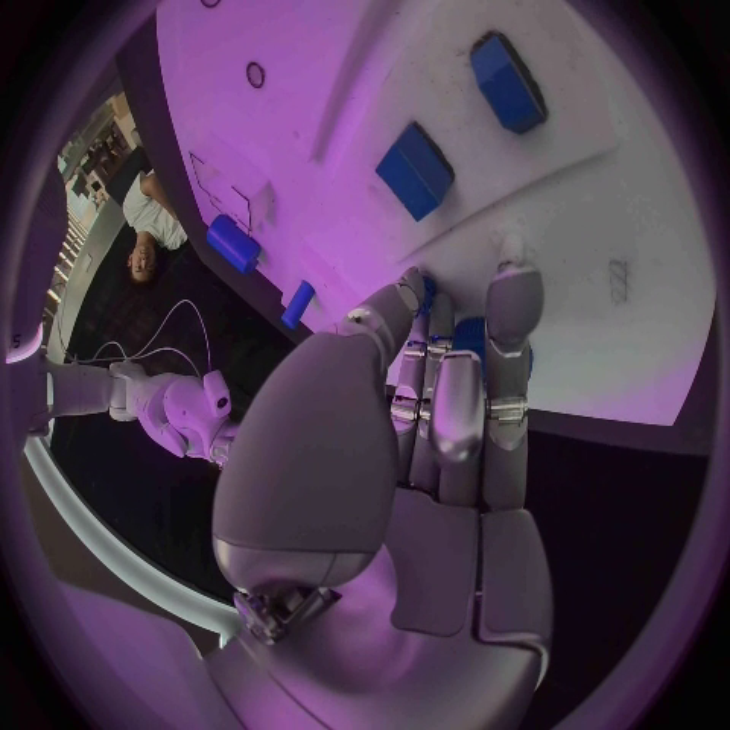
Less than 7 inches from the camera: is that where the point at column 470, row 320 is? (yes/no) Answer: yes
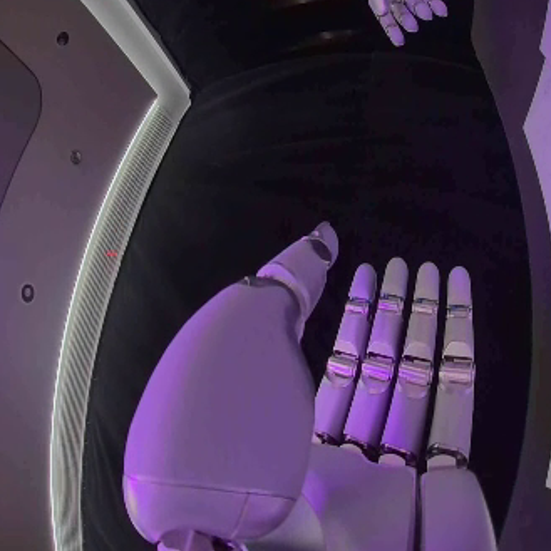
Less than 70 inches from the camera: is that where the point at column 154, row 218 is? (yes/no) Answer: yes
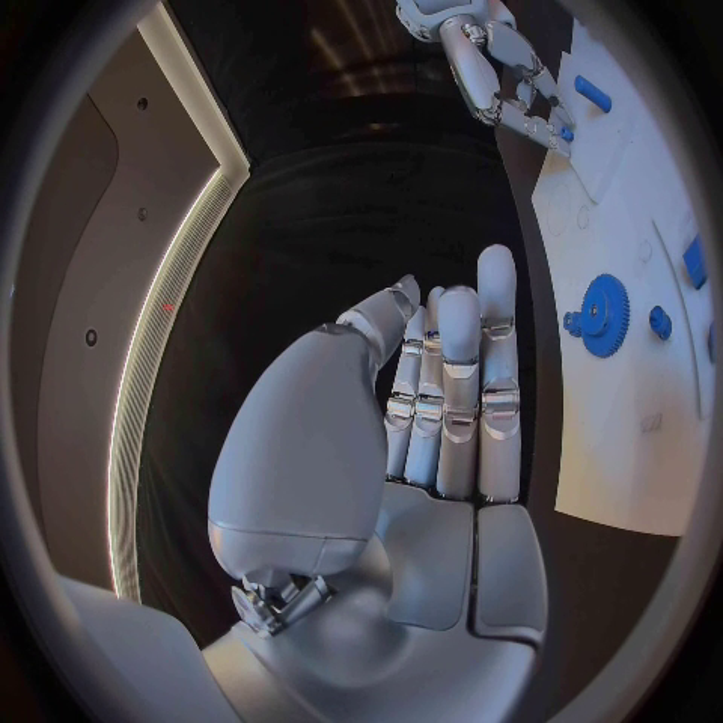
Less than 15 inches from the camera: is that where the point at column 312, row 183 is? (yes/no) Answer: no
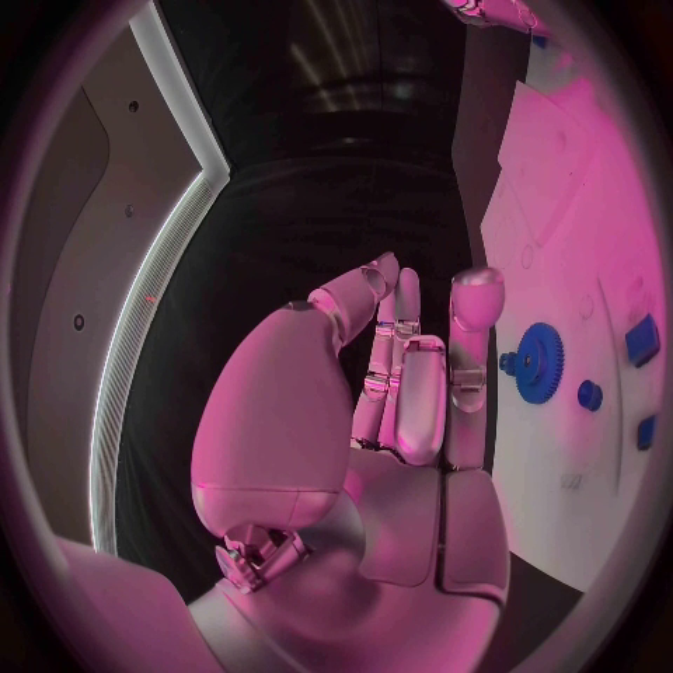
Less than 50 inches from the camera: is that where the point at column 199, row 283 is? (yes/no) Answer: yes
